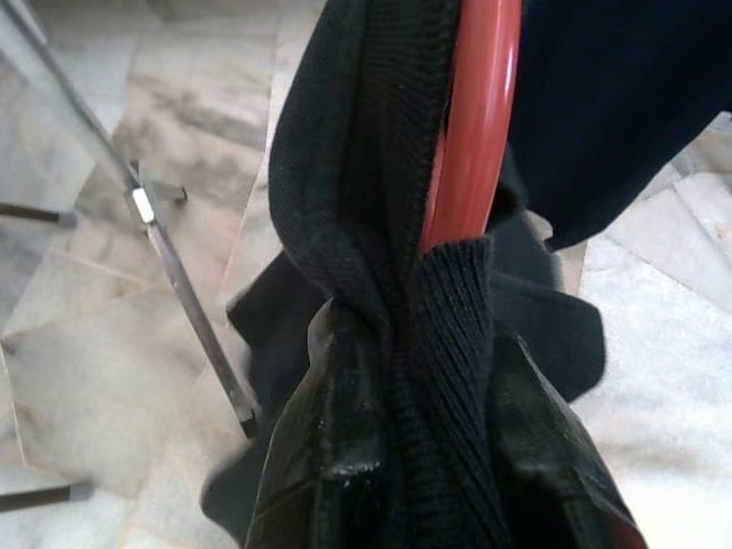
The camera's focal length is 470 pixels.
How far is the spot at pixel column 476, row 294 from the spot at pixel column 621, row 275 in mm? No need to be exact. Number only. 952
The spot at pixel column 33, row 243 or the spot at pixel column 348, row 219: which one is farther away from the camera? spot at pixel column 33, row 243
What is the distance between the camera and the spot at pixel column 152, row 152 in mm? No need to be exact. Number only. 930
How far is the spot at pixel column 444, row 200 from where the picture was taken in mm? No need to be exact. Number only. 67
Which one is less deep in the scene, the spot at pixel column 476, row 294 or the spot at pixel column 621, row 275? spot at pixel column 476, row 294
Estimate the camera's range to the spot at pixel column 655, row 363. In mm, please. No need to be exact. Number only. 818
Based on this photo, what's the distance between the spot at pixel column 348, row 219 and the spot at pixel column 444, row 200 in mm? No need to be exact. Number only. 33
